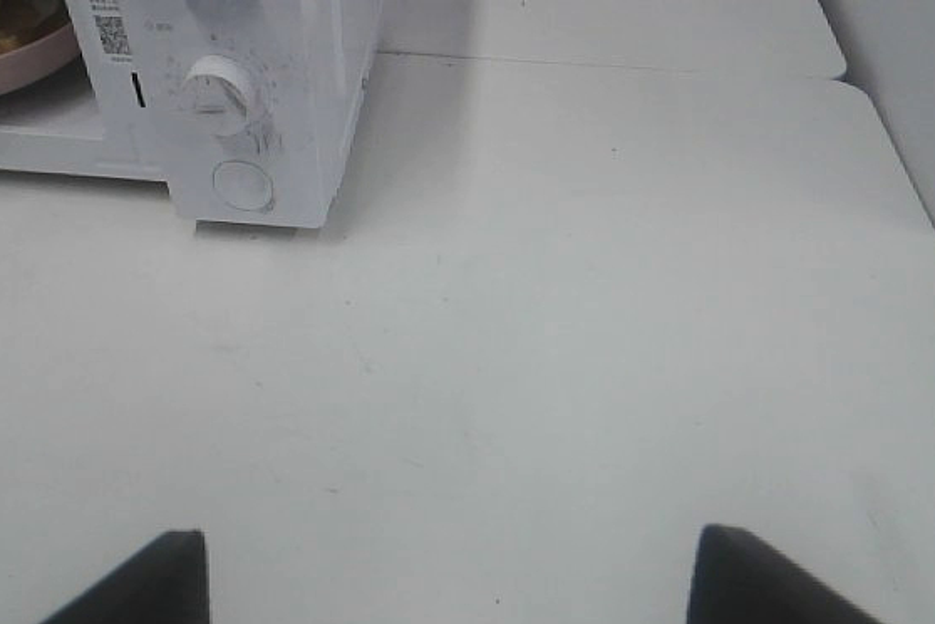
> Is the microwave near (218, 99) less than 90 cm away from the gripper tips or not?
Yes
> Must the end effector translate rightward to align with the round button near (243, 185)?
No
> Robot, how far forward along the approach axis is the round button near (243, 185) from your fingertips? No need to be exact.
40 cm
